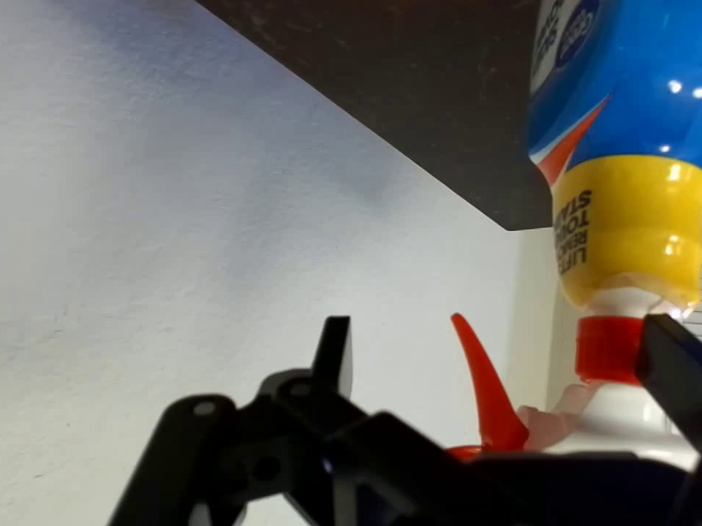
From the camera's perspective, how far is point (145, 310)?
23.60 inches

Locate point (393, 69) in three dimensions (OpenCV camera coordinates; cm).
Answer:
(3.2, -14.3, 39.5)

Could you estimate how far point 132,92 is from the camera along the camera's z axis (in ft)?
1.967

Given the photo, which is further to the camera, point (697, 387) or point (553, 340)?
point (553, 340)

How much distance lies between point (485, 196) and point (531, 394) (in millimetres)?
814

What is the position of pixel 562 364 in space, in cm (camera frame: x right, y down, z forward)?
(52.4, 25.3, 128.7)

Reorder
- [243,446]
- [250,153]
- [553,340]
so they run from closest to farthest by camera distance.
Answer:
1. [243,446]
2. [250,153]
3. [553,340]

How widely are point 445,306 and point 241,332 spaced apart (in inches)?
17.25

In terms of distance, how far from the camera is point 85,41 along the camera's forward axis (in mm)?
570

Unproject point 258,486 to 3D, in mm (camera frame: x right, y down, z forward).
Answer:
(-19, 48, 116)

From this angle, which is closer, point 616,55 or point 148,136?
point 616,55

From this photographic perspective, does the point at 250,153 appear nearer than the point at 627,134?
No

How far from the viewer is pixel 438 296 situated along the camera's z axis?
97.5 cm

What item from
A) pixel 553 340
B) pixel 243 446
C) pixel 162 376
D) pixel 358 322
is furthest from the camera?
pixel 553 340

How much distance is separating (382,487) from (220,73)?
66.7 cm

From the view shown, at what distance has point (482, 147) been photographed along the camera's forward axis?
1.550 feet

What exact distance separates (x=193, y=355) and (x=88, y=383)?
4.46 inches

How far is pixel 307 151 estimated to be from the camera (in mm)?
764

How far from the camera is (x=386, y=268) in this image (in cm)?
87.6

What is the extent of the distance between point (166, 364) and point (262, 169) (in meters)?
0.271

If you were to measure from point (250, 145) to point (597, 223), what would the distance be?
57.9cm

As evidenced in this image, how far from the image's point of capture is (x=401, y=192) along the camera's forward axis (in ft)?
2.961

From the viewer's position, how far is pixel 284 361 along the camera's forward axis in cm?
72.8
